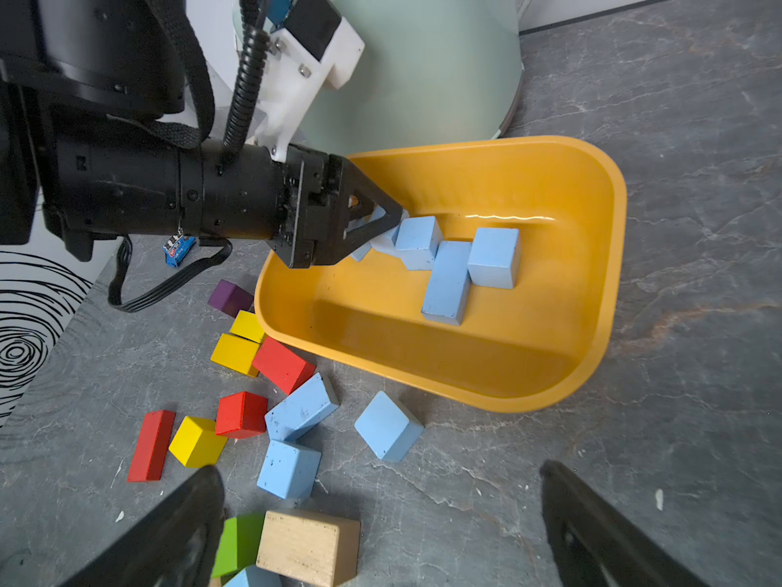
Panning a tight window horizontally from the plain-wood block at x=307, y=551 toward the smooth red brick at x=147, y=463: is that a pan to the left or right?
left
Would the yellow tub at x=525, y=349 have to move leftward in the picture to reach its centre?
yes
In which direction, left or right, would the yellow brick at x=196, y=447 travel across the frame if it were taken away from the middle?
left
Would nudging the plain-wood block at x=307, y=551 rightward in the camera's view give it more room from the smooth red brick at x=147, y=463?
yes
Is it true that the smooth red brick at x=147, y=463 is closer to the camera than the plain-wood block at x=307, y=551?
no
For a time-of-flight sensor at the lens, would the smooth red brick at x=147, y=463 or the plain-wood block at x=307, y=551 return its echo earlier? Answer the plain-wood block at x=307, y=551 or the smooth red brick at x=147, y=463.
the plain-wood block
